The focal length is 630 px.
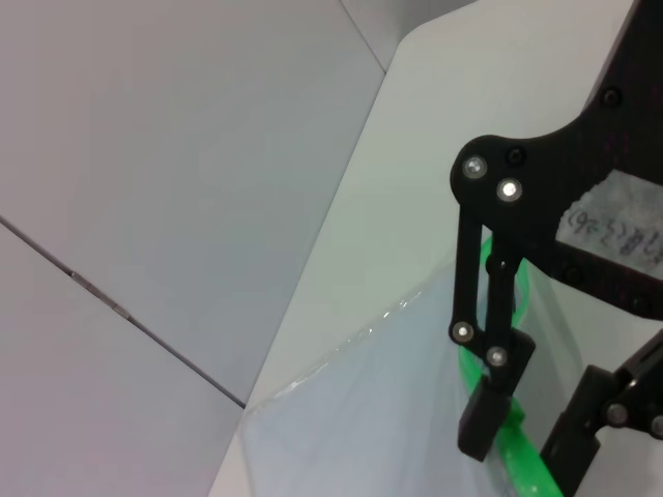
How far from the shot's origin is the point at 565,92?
1.533 ft

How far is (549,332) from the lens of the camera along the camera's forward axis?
34.1 cm

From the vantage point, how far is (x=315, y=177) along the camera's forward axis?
1.827 ft

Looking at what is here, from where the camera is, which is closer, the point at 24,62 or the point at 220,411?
the point at 24,62

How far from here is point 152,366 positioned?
1.335 feet

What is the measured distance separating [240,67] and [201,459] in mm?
294

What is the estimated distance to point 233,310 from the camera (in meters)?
0.465

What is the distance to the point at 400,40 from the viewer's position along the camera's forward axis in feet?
2.304

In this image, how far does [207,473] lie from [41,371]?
0.139m

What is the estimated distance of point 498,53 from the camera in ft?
1.838

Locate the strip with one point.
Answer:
[528, 471]

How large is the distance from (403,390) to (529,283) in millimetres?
98

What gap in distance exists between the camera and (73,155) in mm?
380

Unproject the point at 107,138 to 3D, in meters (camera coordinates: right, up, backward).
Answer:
(-0.136, 0.071, -0.399)

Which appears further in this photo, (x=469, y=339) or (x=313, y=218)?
(x=313, y=218)

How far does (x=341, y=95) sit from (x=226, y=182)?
0.184 meters

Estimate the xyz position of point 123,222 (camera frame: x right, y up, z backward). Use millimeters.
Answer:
(-127, 19, -402)

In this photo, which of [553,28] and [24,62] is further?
[553,28]
